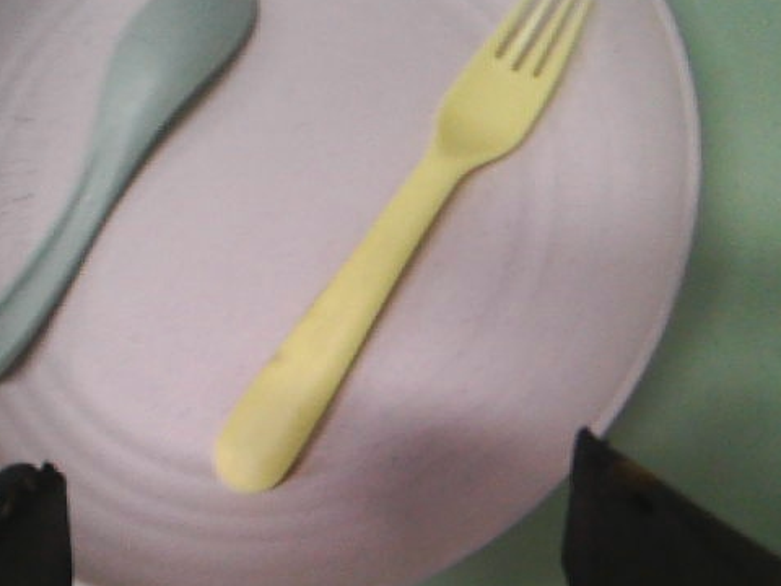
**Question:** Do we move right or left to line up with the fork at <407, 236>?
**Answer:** right

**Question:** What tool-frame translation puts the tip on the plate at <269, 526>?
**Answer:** 1.1 cm to the left, 6.1 cm down, 8.0 cm forward

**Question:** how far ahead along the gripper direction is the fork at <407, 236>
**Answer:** about 11.6 cm

